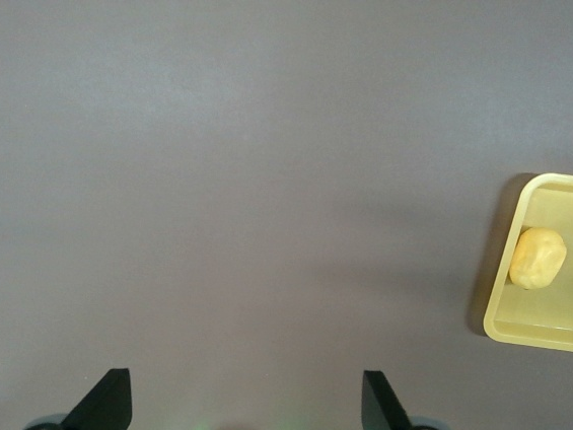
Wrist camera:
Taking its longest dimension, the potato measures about 8.9 cm.
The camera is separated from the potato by 54.2 cm.
